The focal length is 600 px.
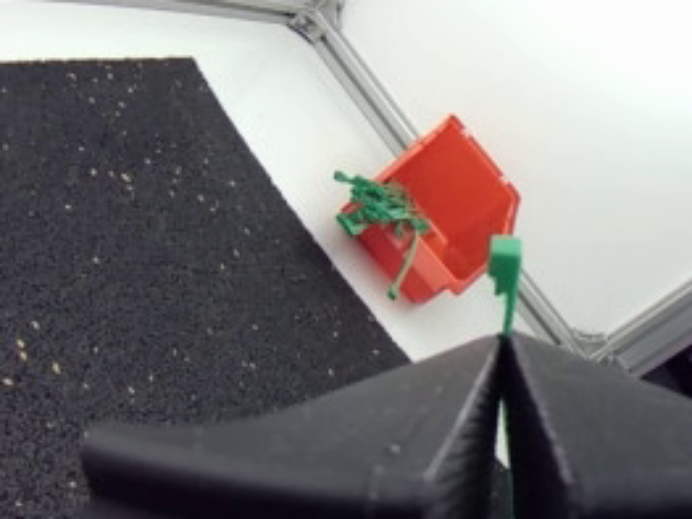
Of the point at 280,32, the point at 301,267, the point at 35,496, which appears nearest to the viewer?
the point at 35,496

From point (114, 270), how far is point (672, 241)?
74.7 centimetres

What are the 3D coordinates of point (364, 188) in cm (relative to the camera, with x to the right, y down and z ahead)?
(1.6, -6.1, 51.7)

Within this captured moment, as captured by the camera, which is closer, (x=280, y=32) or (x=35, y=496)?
(x=35, y=496)

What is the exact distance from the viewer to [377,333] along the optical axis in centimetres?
54.3

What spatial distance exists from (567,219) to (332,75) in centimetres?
41.4

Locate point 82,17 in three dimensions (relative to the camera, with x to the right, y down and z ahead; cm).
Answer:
(-25.4, -20.6, 48.1)

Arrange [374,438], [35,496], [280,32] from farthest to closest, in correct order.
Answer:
[280,32]
[35,496]
[374,438]

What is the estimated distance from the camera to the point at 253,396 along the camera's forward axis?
0.39 metres

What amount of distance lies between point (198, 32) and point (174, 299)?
0.37m

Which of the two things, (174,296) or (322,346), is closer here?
(174,296)

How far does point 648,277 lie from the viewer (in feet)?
2.65

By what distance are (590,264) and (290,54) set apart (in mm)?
536

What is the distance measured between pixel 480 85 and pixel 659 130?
27.0cm

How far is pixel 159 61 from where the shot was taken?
516mm

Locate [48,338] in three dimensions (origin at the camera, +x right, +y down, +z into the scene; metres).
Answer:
(-0.165, 0.046, 0.298)

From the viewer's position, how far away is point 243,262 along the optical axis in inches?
18.23

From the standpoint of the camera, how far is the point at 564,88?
0.78m

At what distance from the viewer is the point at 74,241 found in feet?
1.14

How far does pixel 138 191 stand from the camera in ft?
1.36

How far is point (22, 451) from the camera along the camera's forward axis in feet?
0.82

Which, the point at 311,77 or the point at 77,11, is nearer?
the point at 77,11

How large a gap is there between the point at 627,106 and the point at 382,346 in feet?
1.67
